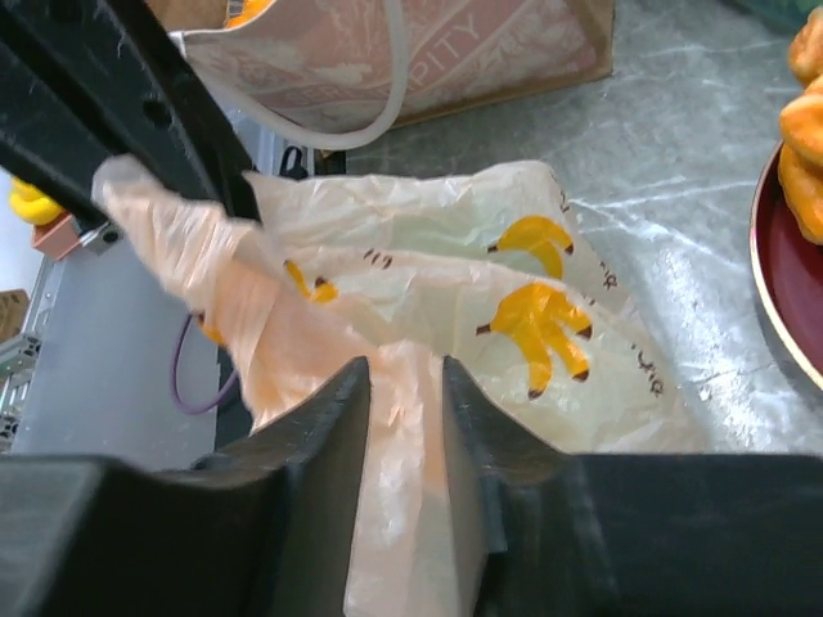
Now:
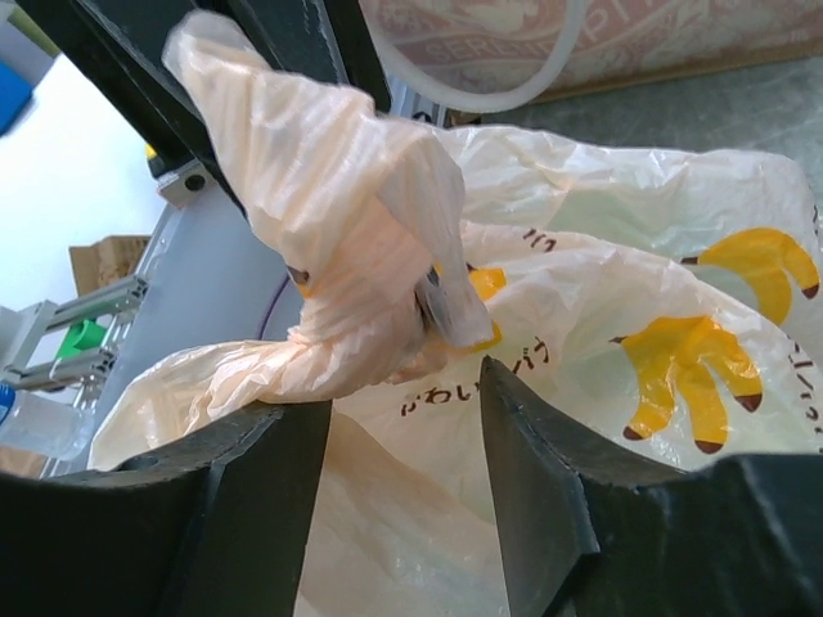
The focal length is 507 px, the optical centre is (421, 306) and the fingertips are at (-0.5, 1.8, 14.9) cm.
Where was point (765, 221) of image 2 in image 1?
[528, 211]
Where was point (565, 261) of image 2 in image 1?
[401, 274]
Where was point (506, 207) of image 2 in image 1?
[347, 233]
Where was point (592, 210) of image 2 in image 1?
[414, 227]
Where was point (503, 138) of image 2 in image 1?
[342, 185]
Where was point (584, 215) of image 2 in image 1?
[409, 231]
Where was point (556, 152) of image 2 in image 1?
[380, 190]
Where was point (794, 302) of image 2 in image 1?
[562, 259]
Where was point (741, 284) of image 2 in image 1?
[529, 256]
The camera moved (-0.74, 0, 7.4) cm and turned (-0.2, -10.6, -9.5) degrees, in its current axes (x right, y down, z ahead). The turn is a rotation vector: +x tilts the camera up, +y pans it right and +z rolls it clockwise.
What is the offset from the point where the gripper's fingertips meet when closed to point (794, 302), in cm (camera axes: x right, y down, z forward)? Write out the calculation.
Same point in image 1: (562, 259)
Lens distortion: small
With the camera's turn undone = (562, 259) rotated by (0.2, 10.6, 9.5) degrees = (676, 288)
Shift in x = 676 - 794 = -118 px
Pixels from centre = 676 - 421 = 255 px
Depth = (focal length × move right - pixels from centre × move ahead) / shift = (507 × (-0.74) - 255 × 7.4) / (-118) = (-375.18 - 1887) / (-118) = -2262.18 / (-118) = 19.2 cm
Right of the camera ≈ 14.3 cm
Down from the camera ≈ -0.1 cm
From the fingertips = (right, down, depth) - fingertips = (14.3, -0.1, 19.2) - (-0.5, 1.8, 14.9) = (14.8, -1.9, 4.3) cm
Would the fingertips close on that exact spot? no
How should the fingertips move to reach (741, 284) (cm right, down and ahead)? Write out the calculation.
Same point in image 1: (529, 256)
Lens distortion: small
With the camera's turn undone = (529, 256) rotated by (0.2, 10.6, 9.5) degrees = (639, 279)
Shift in x = 639 - 741 = -102 px
Pixels from centre = 639 - 421 = 218 px
Depth = (focal length × move right - pixels from centre × move ahead) / shift = (507 × (-0.74) - 218 × 7.4) / (-102) = (-375.18 - 1613.2) / (-102) = -1988.38 / (-102) = 19.5 cm
Right of the camera ≈ 12.5 cm
Down from the camera ≈ -0.8 cm
From the fingertips = (right, down, depth) - fingertips = (12.5, -0.8, 19.5) - (-0.5, 1.8, 14.9) = (13.0, -2.6, 4.6) cm
Would the fingertips close on that exact spot? no
